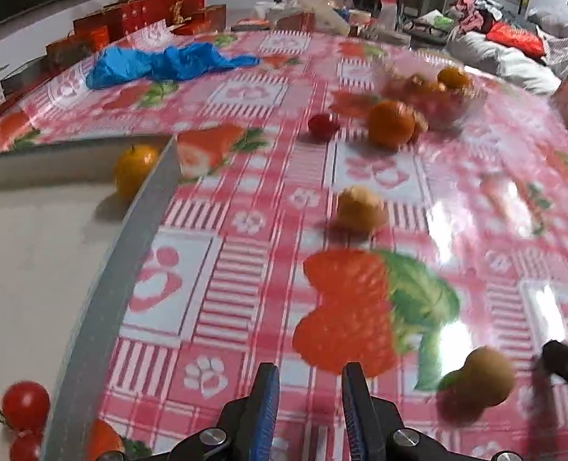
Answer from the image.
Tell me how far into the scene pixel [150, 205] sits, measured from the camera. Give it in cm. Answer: 17.6 centimetres
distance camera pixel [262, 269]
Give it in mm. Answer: 174 millimetres
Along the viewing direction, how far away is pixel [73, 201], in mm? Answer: 208 millimetres
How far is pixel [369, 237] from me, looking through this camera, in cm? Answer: 19.3 centimetres
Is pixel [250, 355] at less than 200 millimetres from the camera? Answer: Yes
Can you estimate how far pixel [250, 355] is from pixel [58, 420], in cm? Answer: 8.6 centimetres
